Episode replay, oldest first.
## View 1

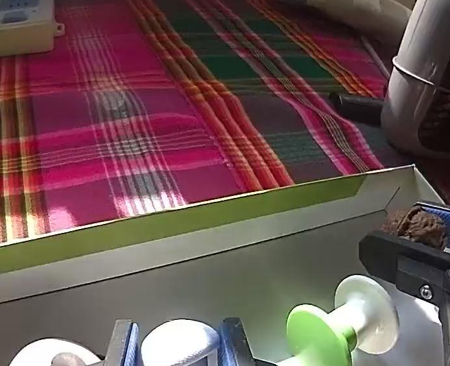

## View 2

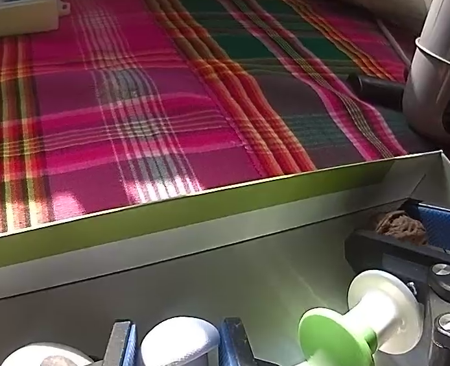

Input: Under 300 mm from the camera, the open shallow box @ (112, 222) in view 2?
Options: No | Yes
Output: Yes
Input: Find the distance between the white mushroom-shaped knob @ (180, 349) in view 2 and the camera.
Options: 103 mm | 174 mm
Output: 103 mm
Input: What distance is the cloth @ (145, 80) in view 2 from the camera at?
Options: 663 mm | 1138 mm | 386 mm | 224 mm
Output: 224 mm
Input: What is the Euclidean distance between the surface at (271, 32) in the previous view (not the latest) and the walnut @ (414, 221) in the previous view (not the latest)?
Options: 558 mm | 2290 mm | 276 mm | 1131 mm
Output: 276 mm
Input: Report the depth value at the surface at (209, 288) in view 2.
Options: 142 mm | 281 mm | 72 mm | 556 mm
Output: 142 mm
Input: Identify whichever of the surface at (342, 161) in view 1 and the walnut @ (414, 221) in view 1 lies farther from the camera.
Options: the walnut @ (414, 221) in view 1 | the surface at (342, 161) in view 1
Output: the surface at (342, 161) in view 1
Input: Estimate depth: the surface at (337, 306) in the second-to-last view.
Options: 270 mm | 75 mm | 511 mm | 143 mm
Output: 143 mm
